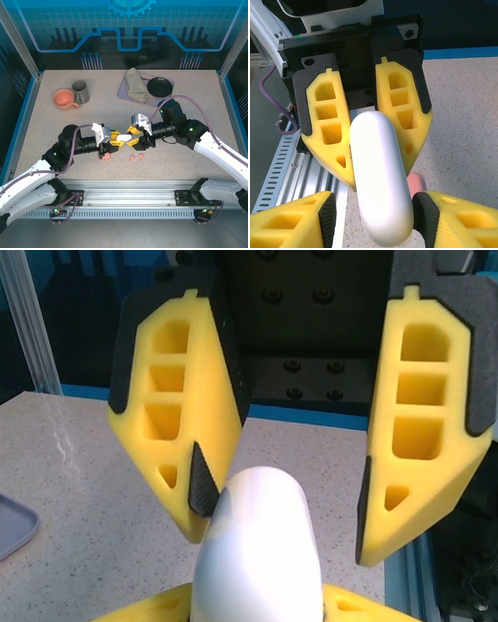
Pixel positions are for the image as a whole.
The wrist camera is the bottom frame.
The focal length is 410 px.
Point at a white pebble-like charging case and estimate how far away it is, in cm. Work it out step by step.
Pixel: (255, 569)
Edges: (192, 588), (321, 588)
Apparent size = 321 − 192 = 129 px
Actual size ≈ 2.0 cm
Depth = focal length × actual size ÷ apparent size = 410 × 2.0 ÷ 129 = 6.4 cm
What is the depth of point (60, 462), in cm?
60.7
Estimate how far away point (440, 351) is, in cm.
9.7
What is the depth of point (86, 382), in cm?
86.3
